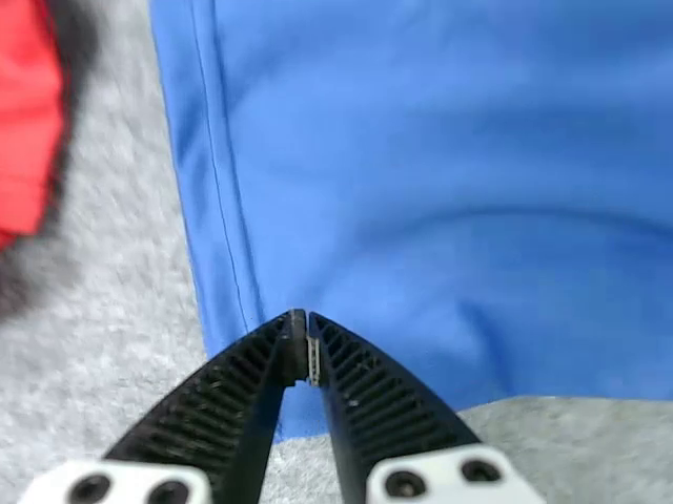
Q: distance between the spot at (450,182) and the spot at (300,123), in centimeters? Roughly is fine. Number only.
6
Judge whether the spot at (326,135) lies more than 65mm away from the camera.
Yes
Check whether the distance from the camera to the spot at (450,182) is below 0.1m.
No
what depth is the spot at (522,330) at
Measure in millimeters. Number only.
178
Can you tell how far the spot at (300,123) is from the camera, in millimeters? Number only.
159
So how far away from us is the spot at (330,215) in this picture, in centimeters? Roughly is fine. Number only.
17
